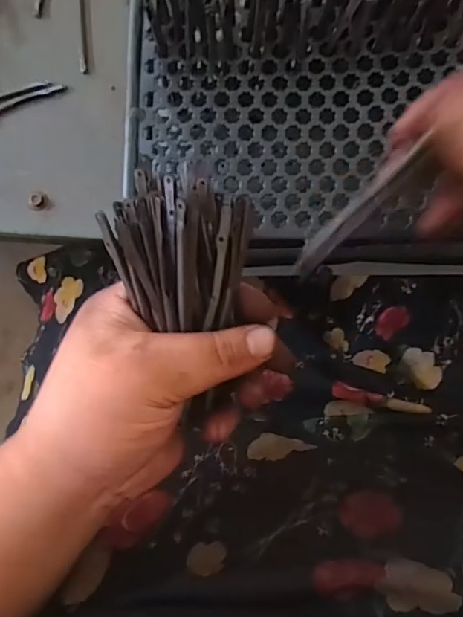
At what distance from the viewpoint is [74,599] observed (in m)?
0.24

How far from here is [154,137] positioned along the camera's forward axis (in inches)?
10.05

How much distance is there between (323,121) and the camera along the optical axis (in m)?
0.26

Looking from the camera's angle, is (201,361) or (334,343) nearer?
(201,361)

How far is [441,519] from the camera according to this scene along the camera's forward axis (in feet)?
0.81

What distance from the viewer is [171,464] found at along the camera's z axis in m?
0.24

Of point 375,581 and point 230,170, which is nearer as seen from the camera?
point 375,581

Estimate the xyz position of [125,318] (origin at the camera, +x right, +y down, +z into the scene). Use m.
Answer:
(-0.046, 0.005, 0.208)

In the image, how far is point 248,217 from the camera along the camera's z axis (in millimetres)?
214

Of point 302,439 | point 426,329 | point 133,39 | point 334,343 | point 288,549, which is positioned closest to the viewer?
point 288,549

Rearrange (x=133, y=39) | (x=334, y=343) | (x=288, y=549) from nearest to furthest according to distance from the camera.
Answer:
(x=288, y=549)
(x=133, y=39)
(x=334, y=343)

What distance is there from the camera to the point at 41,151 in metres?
0.37

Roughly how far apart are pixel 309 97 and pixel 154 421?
180 mm

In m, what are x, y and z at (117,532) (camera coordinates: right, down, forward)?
(-0.065, 0.128, 0.262)

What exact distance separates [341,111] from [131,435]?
0.19 metres

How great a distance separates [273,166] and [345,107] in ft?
0.15

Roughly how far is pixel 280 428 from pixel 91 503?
15.4 centimetres

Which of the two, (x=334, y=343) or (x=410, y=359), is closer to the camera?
(x=410, y=359)

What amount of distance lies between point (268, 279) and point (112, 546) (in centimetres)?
25.0

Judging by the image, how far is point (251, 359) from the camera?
0.679 ft

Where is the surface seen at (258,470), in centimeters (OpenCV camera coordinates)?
(1.6, 9.8, 28.2)

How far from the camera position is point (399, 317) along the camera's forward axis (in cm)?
39.0

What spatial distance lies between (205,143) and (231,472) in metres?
0.18
